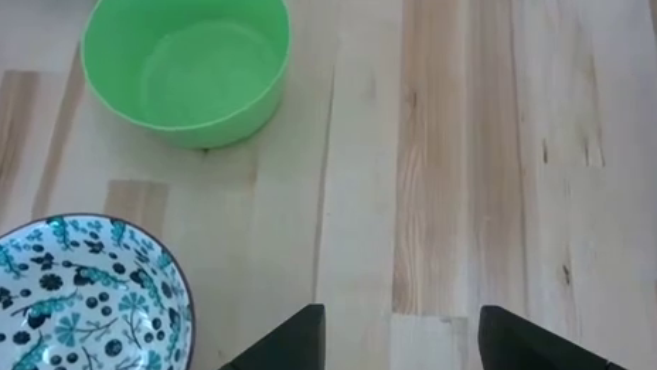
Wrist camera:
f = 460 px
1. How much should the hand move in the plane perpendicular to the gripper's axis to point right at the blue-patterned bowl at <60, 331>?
6.7 inches left, then 2.9 inches down
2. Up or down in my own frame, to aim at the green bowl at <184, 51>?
Up
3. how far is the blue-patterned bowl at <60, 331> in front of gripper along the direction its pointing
4.6 inches
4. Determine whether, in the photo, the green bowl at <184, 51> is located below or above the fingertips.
Above
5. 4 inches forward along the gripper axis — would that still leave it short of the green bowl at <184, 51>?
Yep
